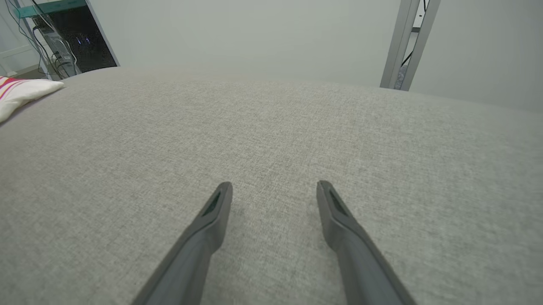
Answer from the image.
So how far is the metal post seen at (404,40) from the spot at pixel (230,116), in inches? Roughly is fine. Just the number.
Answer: 18
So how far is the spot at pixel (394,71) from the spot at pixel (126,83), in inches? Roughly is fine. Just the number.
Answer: 21
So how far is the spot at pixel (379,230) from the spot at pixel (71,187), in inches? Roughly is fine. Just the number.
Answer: 8
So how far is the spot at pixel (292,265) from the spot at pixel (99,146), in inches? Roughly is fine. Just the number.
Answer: 7
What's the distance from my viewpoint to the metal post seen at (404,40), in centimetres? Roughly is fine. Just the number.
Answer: 43
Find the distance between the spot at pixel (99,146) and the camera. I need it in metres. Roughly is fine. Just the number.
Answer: 0.17
